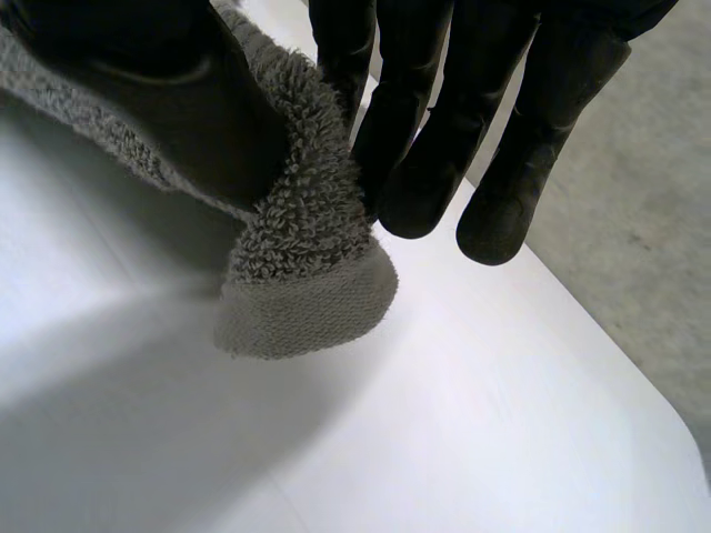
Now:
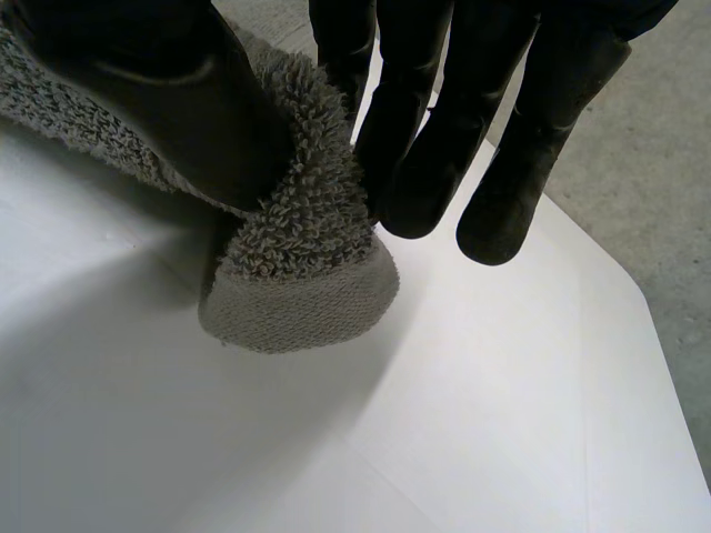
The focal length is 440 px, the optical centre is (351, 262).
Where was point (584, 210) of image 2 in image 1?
[636, 343]
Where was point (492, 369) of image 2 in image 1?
out of view
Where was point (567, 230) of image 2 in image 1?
[617, 366]
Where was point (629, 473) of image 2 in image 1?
out of view
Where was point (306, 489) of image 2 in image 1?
out of view
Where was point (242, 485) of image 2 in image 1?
out of view
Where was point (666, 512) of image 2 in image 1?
out of view
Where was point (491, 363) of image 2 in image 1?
out of view
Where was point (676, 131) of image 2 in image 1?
out of view
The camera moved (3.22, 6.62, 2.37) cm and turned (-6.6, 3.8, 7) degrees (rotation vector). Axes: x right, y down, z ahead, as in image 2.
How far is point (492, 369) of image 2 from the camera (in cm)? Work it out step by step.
Same point in image 1: out of view, so can't triangulate
Depth by eye ≈ 22.7 cm
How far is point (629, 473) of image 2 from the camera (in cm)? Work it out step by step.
Same point in image 1: out of view, so can't triangulate
Depth by eye ≈ 24.9 cm
